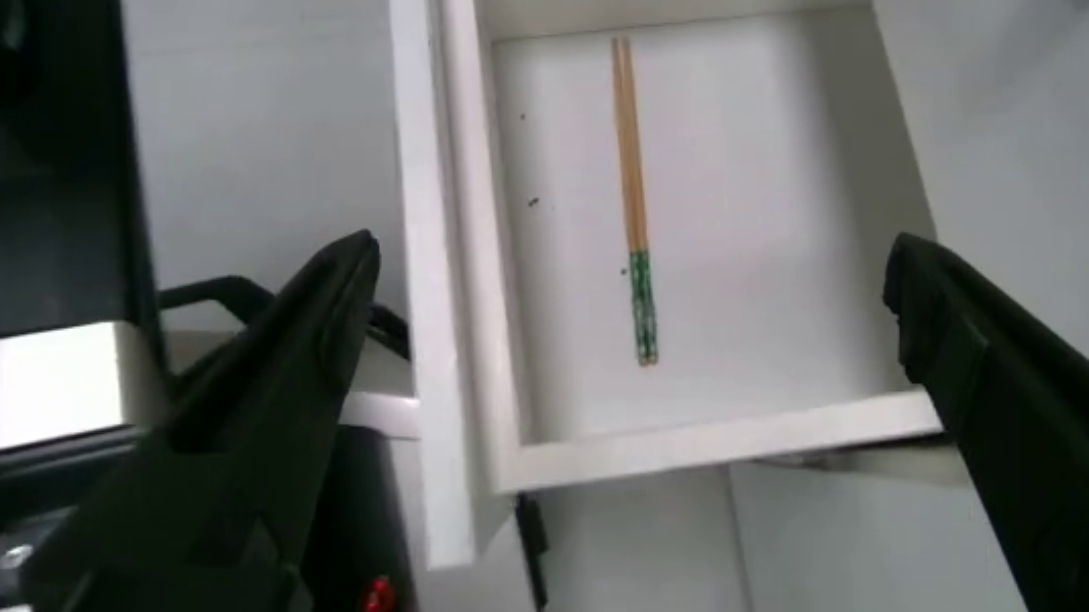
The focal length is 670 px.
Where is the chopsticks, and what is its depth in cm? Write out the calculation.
Position in the image: (635, 188)
Endpoints: (618, 37), (648, 364)
Apparent size = √((648 − 618)² + (364 − 37)²) = 328 px
Physical size ≈ 24.6 cm
Distance from the camera = focal length × physical size / apparent size = 670 × 24.6 / 328 = 50.2 cm
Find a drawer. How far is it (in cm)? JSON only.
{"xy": [451, 311], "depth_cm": 27.1}
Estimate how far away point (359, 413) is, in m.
0.559
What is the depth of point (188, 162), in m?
0.863
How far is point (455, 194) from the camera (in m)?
0.323
